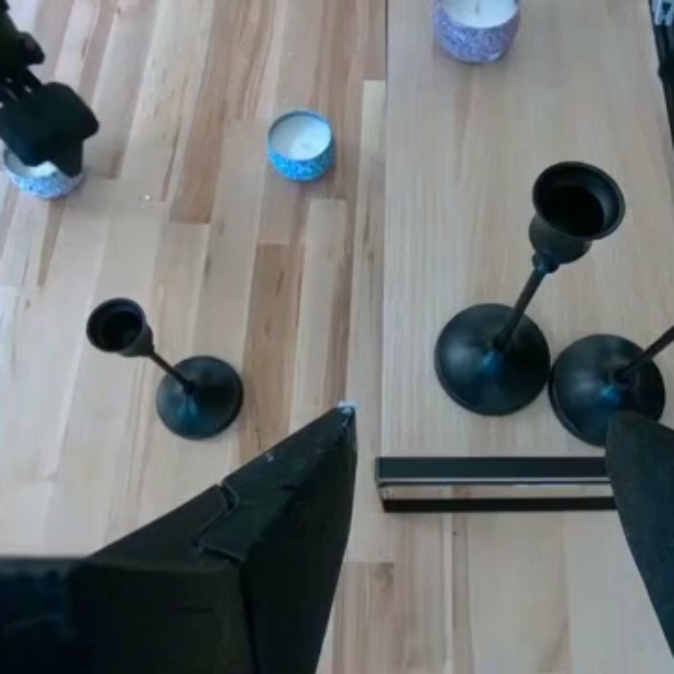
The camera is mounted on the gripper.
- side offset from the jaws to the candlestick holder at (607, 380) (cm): right 9
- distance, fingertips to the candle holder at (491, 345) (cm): 24
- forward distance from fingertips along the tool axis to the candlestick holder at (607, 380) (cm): 22
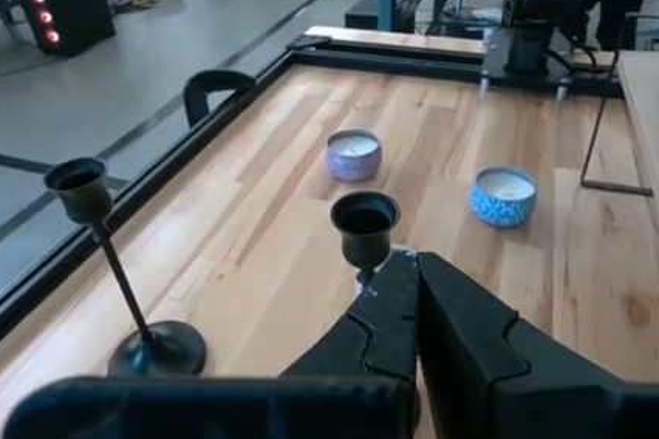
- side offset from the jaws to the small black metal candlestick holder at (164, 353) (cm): left 16
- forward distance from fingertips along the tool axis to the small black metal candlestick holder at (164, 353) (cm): 21
